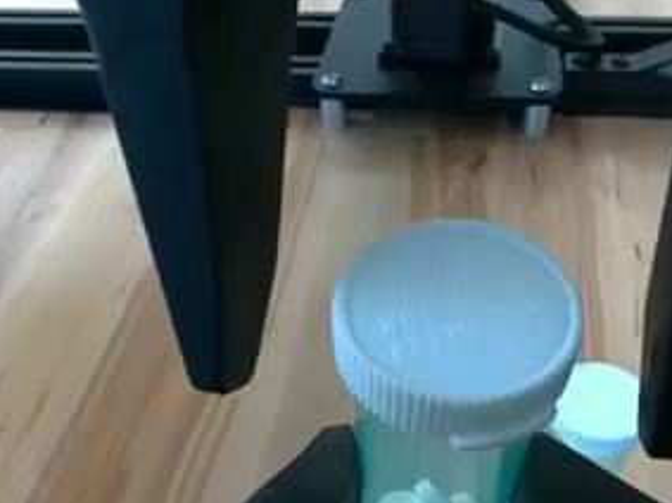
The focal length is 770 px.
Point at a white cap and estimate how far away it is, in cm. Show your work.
Position in the image: (454, 307)
Edges: (333, 334), (580, 334)
Size in pixels = 580 - 333 = 247 px
Real size ≈ 2.5 cm
Distance = focal length × real size / size in pixels = 770 × 2.5 / 247 = 7.8 cm
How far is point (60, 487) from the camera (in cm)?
26.5
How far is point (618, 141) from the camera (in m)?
0.389
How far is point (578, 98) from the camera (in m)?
0.400
